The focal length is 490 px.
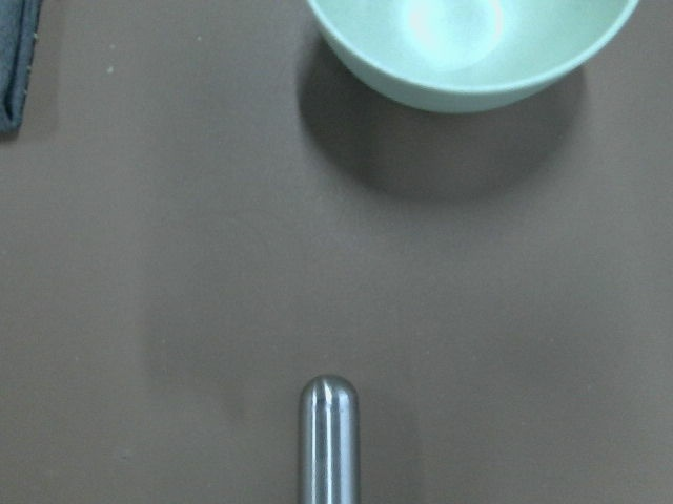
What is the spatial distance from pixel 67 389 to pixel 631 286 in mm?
253

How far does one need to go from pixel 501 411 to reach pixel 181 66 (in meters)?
0.220

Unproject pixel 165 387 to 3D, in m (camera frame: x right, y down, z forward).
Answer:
(-0.076, 0.061, 0.214)

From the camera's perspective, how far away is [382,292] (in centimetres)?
21.7

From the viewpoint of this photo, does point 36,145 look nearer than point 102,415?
No

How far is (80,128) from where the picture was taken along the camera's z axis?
9.36 inches

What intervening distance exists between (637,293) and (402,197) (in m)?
0.111

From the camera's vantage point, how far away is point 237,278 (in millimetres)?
221

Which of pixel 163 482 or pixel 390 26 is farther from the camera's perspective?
pixel 390 26

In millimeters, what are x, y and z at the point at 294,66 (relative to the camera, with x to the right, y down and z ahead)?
(-21, -90, 238)

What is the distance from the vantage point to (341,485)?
0.613 feet

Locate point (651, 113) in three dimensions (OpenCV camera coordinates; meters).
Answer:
(0.146, -0.064, 0.226)

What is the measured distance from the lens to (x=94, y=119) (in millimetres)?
238

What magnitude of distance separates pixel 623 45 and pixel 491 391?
17.6 centimetres

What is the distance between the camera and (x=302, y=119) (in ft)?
0.765

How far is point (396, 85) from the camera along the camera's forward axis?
0.181 meters

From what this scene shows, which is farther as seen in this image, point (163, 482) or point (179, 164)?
point (179, 164)

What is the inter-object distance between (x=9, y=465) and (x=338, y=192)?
0.188 m

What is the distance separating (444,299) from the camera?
0.706ft

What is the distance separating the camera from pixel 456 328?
21.3 cm

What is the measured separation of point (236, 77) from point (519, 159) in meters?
0.142
